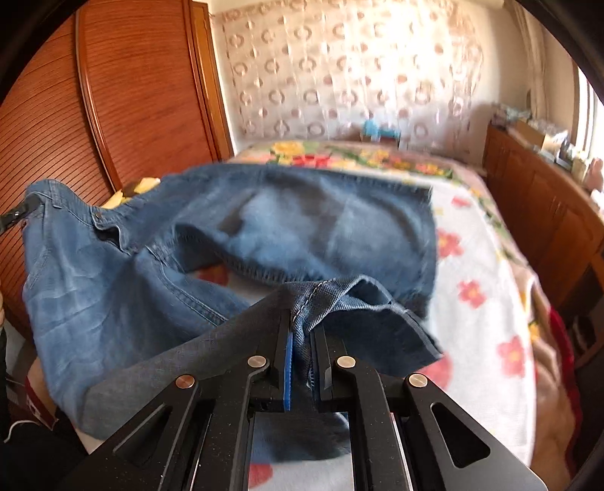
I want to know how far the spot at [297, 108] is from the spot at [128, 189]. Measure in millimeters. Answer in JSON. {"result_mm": 1647}
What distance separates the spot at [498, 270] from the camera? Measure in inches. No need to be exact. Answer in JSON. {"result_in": 8}
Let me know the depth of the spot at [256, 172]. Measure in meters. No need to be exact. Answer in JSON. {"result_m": 0.36}
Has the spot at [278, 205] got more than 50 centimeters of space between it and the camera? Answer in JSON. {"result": false}
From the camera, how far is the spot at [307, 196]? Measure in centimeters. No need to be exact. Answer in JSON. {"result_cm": 29}
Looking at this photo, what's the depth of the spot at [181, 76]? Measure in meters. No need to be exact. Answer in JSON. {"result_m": 0.83}
